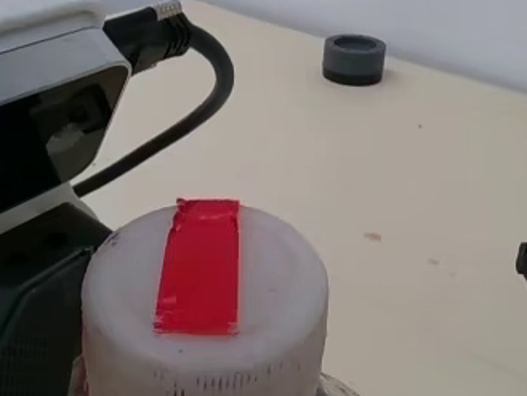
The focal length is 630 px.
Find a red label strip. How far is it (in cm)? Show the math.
Pixel: (197, 299)
Endpoints: (163, 267), (238, 268)
Apparent size = √((238 − 163)² + (268 − 267)²) = 75 px
Physical size ≈ 1.2 cm
Depth = focal length × physical size ÷ apparent size = 630 × 1.2 ÷ 75 = 10.1 cm
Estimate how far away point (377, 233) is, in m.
0.430
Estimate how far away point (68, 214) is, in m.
0.164
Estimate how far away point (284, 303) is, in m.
0.098
